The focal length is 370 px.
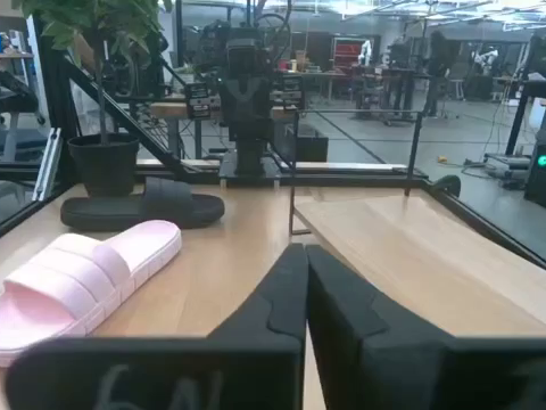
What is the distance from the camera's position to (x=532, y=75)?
3.574m

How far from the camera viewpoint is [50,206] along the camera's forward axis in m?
0.611

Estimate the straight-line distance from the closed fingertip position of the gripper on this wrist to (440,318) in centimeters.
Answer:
25.8

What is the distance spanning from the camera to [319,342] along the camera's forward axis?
90 millimetres

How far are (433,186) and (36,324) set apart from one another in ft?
2.245

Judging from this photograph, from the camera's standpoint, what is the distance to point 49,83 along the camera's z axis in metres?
0.679

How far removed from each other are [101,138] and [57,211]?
5.89 inches

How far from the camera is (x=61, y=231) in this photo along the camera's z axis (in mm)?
530

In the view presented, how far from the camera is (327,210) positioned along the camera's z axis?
53.7 centimetres

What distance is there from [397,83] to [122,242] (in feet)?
14.366

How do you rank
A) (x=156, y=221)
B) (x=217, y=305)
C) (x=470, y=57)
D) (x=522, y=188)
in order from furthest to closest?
1. (x=470, y=57)
2. (x=522, y=188)
3. (x=156, y=221)
4. (x=217, y=305)

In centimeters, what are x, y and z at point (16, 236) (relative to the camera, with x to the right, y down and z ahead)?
(-35.5, 4.3, 50.9)

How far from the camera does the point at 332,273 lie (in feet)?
0.277

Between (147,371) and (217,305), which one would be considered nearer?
(147,371)

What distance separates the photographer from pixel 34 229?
0.533m

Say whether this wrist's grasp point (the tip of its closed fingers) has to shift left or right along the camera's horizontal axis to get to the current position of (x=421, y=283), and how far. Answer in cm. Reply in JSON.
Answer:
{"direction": "right", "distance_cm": 13.7}

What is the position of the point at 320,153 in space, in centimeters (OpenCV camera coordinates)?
(31.3, -34.4, 246.5)

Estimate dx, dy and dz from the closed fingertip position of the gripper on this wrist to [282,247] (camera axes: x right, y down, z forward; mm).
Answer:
(3, 40, 403)

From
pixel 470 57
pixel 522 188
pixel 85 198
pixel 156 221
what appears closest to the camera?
pixel 156 221

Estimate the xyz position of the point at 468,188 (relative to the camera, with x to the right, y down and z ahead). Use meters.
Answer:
(1.790, -0.152, 3.384)

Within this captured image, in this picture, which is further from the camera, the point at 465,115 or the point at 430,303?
the point at 465,115

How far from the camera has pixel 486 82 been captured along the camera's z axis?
411.2 centimetres

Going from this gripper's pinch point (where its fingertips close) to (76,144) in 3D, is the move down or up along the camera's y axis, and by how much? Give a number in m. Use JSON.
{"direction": "up", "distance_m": 0.128}

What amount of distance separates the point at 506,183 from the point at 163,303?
151.81 inches

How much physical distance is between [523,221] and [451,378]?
328.8 centimetres

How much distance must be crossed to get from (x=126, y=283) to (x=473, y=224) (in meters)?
0.525

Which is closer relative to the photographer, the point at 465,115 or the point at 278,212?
the point at 278,212
